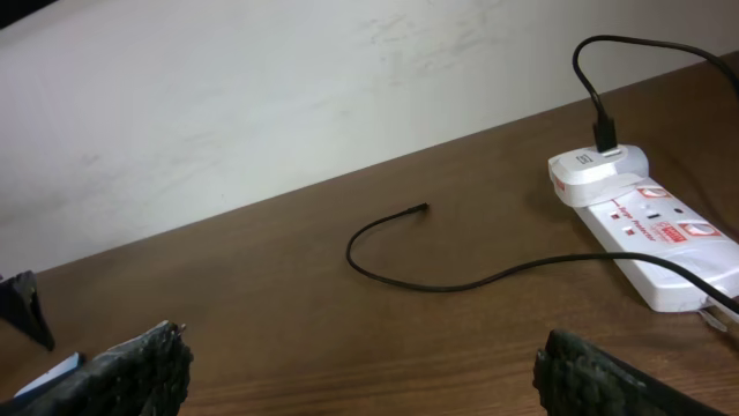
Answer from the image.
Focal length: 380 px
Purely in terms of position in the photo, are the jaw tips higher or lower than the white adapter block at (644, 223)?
lower

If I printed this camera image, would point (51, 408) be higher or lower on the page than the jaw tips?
lower

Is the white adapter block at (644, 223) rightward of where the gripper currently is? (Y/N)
Y

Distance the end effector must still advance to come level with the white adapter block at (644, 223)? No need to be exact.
7 in

